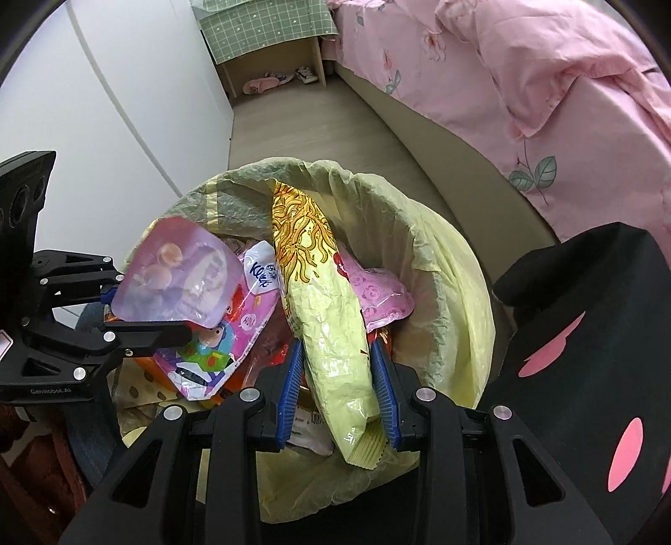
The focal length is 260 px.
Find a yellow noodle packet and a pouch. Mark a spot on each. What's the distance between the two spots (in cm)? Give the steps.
Yellow noodle packet: at (326, 310), depth ~ 11.6 cm
Pouch: at (184, 276), depth ~ 13.4 cm
Gap across the image ~ 8.6 cm
Depth gap = 13.4 - 11.6 = 1.8 cm
Straight-line distance = sqrt(gap across the image**2 + depth gap**2) = sqrt(8.6**2 + 1.8**2) = 8.8 cm
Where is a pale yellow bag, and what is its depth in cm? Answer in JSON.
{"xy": [453, 268], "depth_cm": 12.6}
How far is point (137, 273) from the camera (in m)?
0.117
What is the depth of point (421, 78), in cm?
50.5
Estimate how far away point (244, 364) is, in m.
0.145
